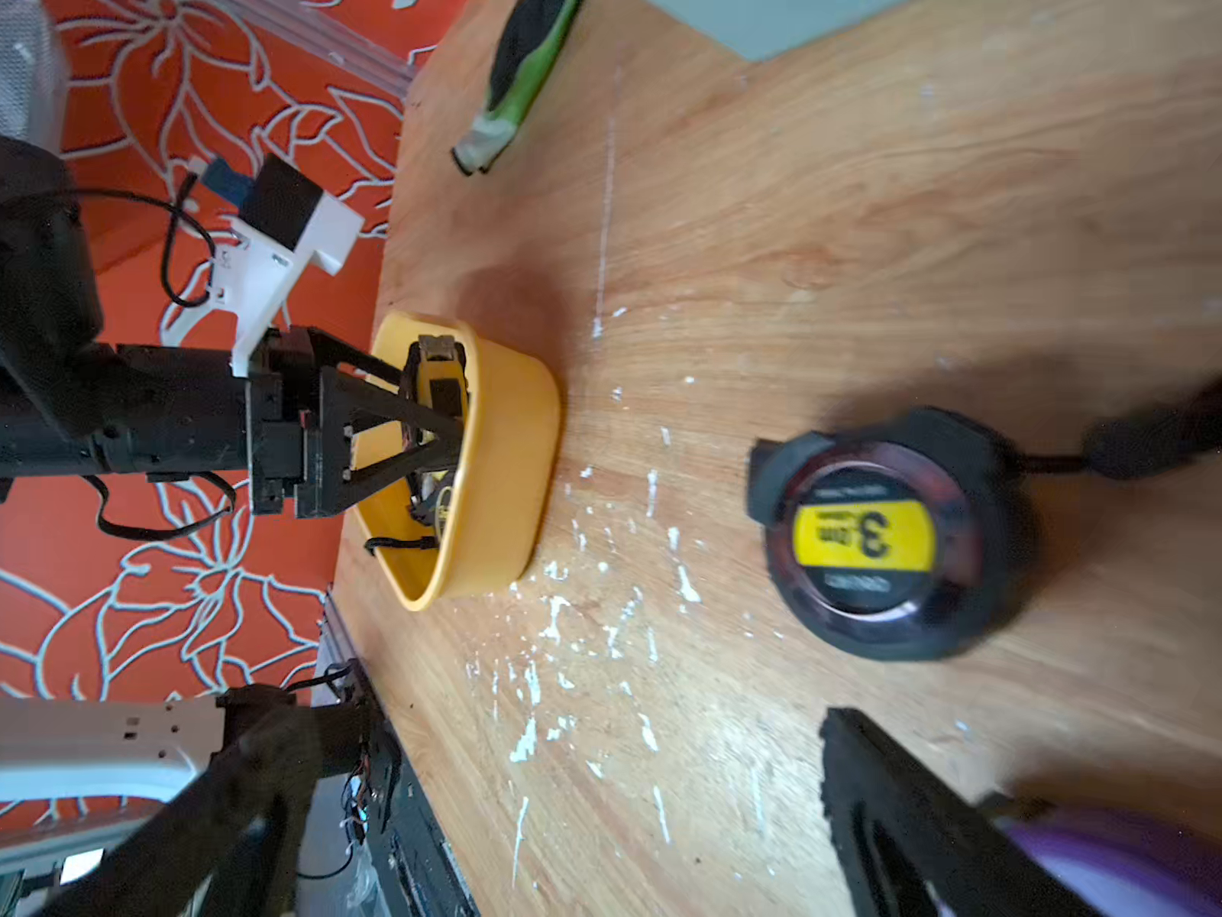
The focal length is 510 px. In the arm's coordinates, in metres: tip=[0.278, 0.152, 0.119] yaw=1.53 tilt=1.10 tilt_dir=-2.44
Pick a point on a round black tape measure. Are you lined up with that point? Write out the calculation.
Round black tape measure: at (893, 513)
Spot straight below the gripper: (864, 681)
Gap right in the image ≈ 0.029 m
Gap up in the image ≈ 0.042 m
Image right, in the arm's axes = (cos(yaw), sin(yaw)) = (cos(1.53), sin(1.53)) = (0.041, 0.999)
Image up, in the arm's axes = (-sin(yaw), cos(yaw)) = (-0.999, 0.041)
Move = gap right × image right + gap up × image up = 0.029 × (0.041, 0.999) + 0.042 × (-0.999, 0.041) = (-0.041, 0.031) m
Target = tip + move = (0.278, 0.152) + (-0.041, 0.031) = (0.237, 0.183) m
Distance to move = √((-0.041)² + 0.031²) = 0.051 m
Lined up (within 0.02 m)? 0.051 ≥ 0.02, so no
